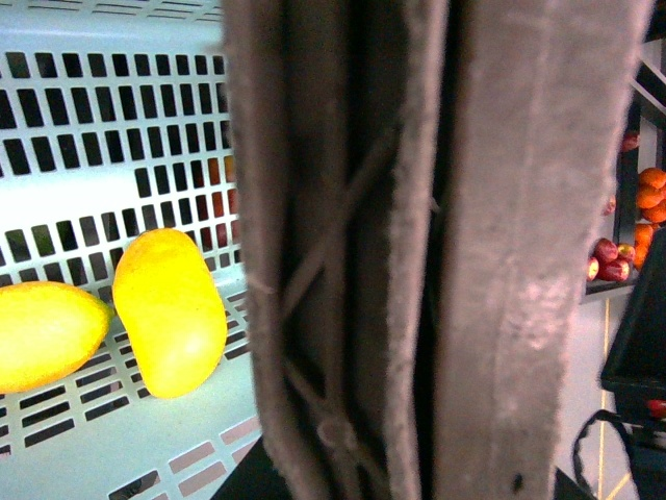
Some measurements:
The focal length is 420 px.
(1) How distant is the spot at pixel (40, 127) from the spot at pixel (82, 364)?
a. 21.6 centimetres
b. 14.2 centimetres
Solution: b
(2) Please report the distance between the lens and the spot at pixel (143, 176).
a. 28.4 centimetres
b. 56.7 centimetres
Solution: a
(3) How far away does the spot at pixel (72, 210) sit from the point where this was shot?
a. 43.3 centimetres
b. 26.2 centimetres
Solution: b
(4) Find the distance between the spot at pixel (131, 57) and the camera.
a. 40.3 centimetres
b. 25.6 centimetres
Solution: b
(5) How much is the distance from the spot at pixel (143, 176) to the spot at pixel (72, 210)?
a. 4.9 centimetres
b. 3.1 centimetres
c. 7.8 centimetres
Solution: a
(6) Depth of the spot at pixel (40, 127) from the viewer?
a. 23.9 centimetres
b. 46.6 centimetres
Solution: a
